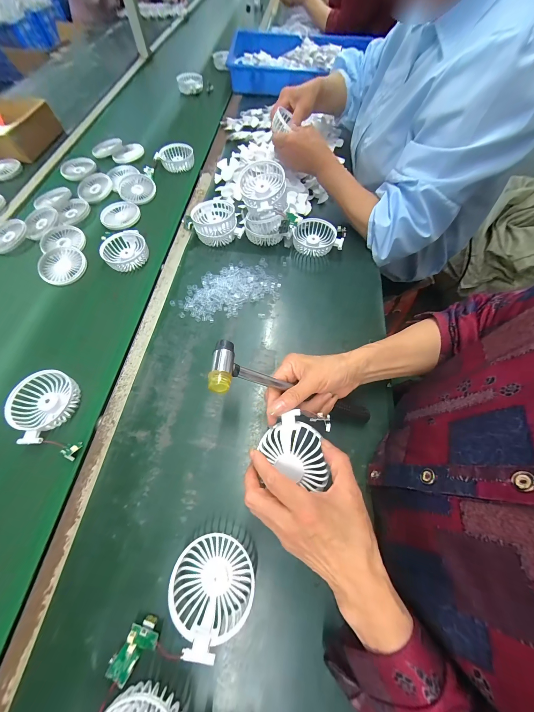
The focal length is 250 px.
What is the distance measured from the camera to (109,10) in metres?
1.19

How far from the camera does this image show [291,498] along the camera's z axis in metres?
0.23

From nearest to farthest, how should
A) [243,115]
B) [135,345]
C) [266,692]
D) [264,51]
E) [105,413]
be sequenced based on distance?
[266,692] → [105,413] → [135,345] → [243,115] → [264,51]

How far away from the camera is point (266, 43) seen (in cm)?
88.8

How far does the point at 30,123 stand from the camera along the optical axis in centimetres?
62.9

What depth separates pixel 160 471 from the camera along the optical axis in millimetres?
335

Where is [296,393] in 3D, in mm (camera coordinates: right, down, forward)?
(34, 44, 286)

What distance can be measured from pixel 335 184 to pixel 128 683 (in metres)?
0.79

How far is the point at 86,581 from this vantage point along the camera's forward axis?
0.29 metres

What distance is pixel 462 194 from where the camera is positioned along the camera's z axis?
0.42 meters

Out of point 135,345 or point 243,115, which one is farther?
point 243,115

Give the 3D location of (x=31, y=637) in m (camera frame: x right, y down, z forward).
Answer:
(-0.253, 0.303, 0.265)

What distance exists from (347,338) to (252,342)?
6.60 inches

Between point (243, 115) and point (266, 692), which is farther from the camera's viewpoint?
point (243, 115)

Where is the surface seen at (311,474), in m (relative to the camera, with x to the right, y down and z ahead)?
(0.048, 0.128, 0.266)

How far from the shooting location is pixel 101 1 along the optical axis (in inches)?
46.20

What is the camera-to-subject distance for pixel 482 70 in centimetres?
33.2

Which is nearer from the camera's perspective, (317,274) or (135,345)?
(135,345)

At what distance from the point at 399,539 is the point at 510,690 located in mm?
104

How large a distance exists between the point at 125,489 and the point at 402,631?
12.78 inches

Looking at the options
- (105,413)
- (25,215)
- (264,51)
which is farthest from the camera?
(264,51)

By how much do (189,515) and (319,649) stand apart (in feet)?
0.65

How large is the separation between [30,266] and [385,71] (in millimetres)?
849
